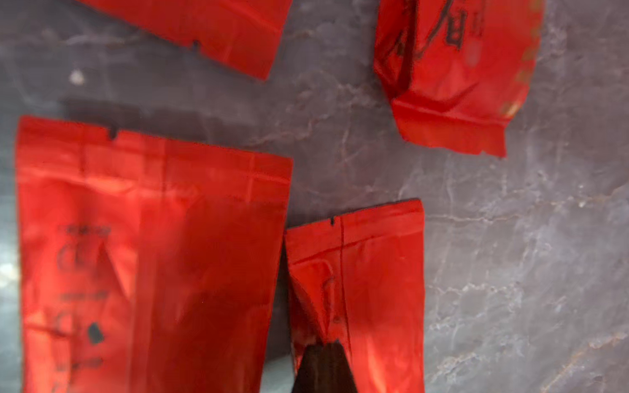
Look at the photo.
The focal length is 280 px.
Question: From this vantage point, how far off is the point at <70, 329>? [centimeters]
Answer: About 6.3cm.

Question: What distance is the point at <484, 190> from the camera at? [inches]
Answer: About 4.6in.

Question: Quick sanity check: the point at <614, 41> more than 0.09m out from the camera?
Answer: Yes.

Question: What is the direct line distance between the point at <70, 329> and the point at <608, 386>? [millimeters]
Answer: About 370mm.

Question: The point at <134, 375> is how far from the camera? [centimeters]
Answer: About 6.9cm.

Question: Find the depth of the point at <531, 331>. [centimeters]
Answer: About 16.2cm.

